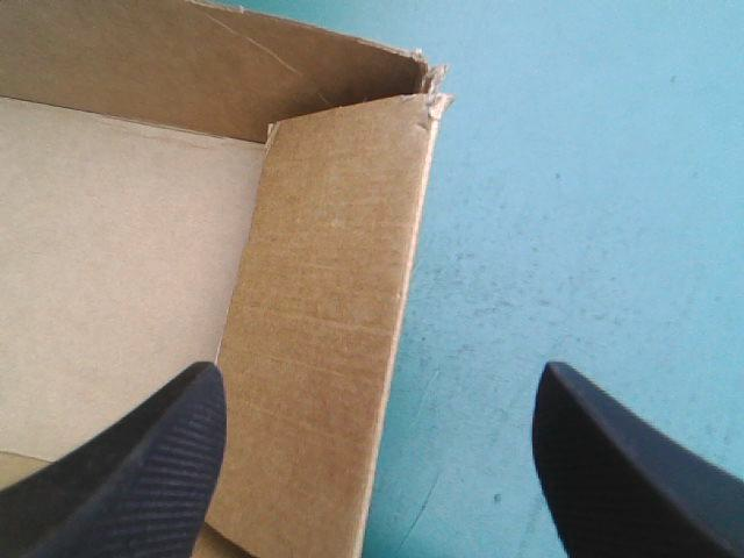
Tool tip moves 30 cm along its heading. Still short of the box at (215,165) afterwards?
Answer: no
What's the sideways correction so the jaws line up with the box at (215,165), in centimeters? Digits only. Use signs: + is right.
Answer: -8.5
